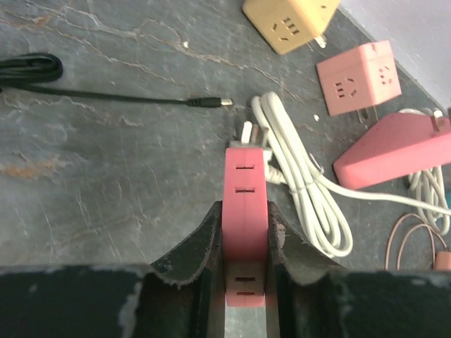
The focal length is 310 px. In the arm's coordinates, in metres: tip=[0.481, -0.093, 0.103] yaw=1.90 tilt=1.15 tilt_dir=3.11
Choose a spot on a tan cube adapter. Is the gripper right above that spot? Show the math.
Tan cube adapter: at (292, 21)
Spot straight below the gripper: (170, 209)
Error right in the image: about 0.083 m
Error up in the image: about 0.156 m
Image right, in the arm's axes = (cos(yaw), sin(yaw)) = (cos(1.90), sin(1.90)) = (-0.323, 0.946)
Image up, in the arm's axes = (-sin(yaw), cos(yaw)) = (-0.946, -0.323)
Move = error right * image right + error up * image up = 0.083 * (-0.323, 0.946) + 0.156 * (-0.946, -0.323) = (-0.174, 0.028) m
New position = tip + move = (0.481, -0.093) + (-0.174, 0.028) = (0.307, -0.065) m
Distance to move = sqrt((-0.174)^2 + 0.028^2) = 0.176 m
Lined up (within 0.02 m)? 0.176 >= 0.02, so no
